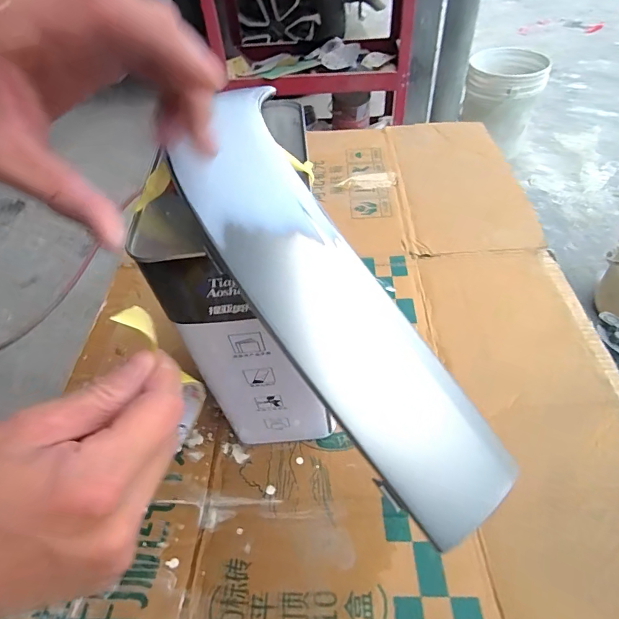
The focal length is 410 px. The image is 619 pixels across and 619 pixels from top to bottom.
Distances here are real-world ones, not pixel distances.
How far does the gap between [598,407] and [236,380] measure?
34.7 cm

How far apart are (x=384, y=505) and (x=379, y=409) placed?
224 millimetres

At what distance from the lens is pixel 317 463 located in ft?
1.286

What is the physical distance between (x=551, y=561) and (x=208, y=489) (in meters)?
0.293

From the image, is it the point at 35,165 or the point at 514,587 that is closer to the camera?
the point at 35,165

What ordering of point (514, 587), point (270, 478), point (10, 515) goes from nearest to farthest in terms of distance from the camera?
point (10, 515) → point (514, 587) → point (270, 478)

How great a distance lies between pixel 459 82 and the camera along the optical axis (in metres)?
1.604

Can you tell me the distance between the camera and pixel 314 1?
202.6cm

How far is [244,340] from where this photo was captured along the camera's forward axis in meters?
0.271

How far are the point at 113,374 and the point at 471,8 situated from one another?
169.9 cm

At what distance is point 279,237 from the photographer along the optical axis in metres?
0.185

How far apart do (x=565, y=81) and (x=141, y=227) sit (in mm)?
2642

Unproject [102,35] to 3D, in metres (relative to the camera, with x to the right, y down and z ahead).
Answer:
(-0.070, -0.092, 0.137)

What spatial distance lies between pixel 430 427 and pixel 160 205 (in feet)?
0.626

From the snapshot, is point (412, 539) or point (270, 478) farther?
point (270, 478)

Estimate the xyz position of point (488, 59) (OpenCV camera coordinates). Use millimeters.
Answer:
(736, -1028, 1681)

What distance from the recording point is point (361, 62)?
1584 millimetres

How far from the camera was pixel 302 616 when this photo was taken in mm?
305

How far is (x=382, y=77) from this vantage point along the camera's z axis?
4.465 ft

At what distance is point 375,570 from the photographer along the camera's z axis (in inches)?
12.73

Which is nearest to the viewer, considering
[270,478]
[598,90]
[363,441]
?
[363,441]

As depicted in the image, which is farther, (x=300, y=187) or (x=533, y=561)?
(x=533, y=561)

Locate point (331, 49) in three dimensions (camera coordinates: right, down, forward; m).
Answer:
(0.083, -0.976, 1.536)
